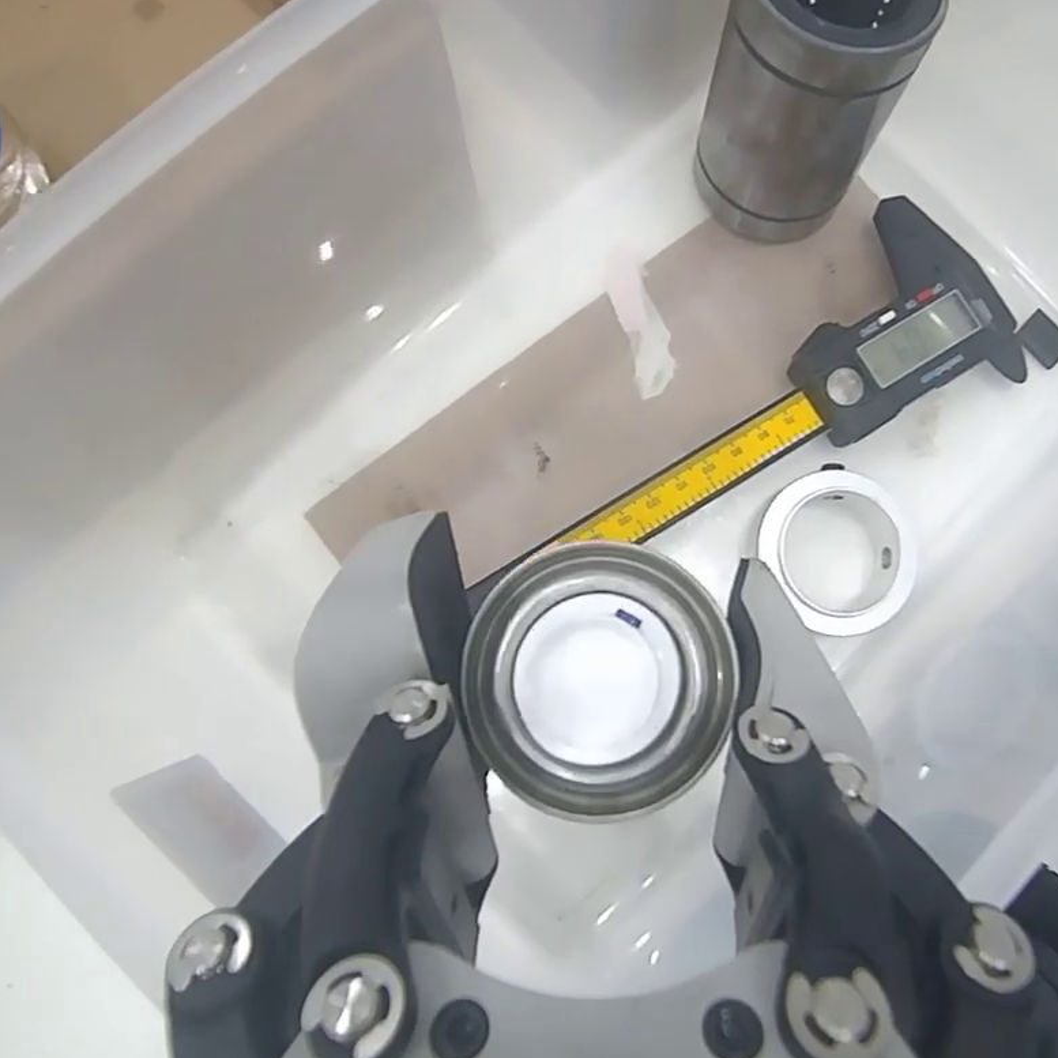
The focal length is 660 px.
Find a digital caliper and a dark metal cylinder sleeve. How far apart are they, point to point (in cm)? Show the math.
Digital caliper: pixel (895, 347), depth ≈ 19.4 cm
Dark metal cylinder sleeve: pixel (813, 70), depth ≈ 15.2 cm
Difference in the image plane ≈ 6.6 cm
Depth difference = 19.4 - 15.2 = 4.2 cm
Distance = √(difference in the image plane² + depth difference²) = √(6.6² + 4.2²) = 7.8 cm
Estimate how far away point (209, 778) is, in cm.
18.5
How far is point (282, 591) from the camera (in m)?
0.19
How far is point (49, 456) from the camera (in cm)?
14.8
